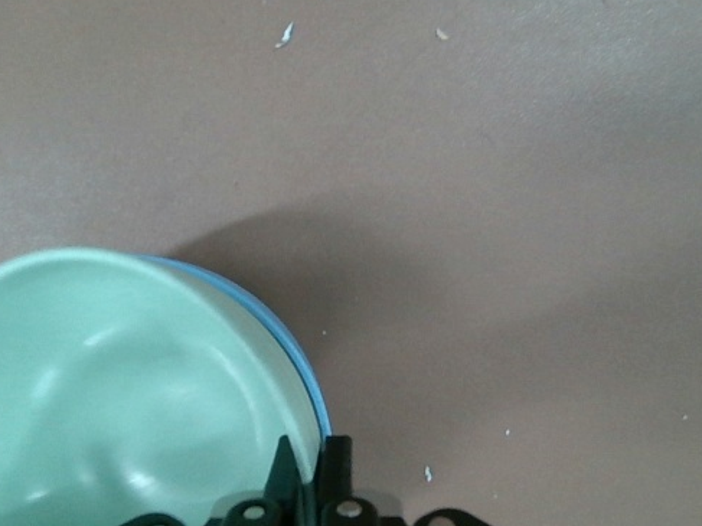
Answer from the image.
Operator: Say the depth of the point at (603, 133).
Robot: 8 in
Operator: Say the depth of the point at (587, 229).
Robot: 8 in
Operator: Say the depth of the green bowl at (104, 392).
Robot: 8 in
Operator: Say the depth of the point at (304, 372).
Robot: 8 in
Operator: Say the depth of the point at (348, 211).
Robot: 9 in
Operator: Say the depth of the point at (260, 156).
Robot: 8 in
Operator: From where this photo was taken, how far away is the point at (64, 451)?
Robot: 8 in
